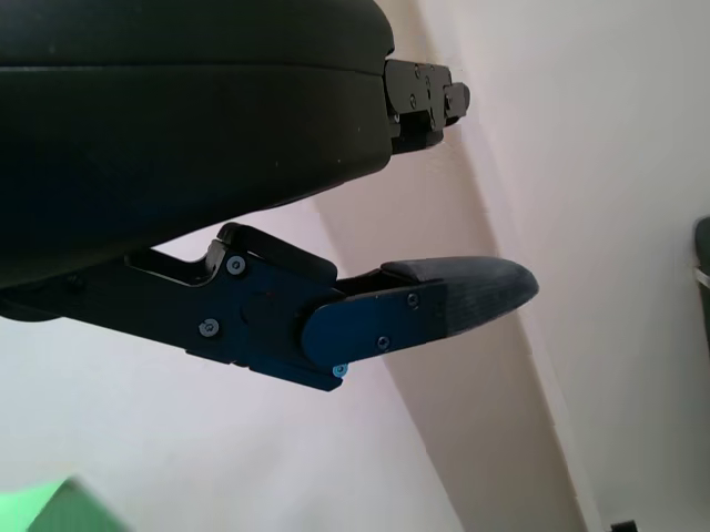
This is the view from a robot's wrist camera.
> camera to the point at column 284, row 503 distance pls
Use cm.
33.3 centimetres
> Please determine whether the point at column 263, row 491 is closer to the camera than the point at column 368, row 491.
yes
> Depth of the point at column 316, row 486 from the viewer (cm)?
38.2 centimetres
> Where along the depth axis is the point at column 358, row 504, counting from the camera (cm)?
44.0 centimetres
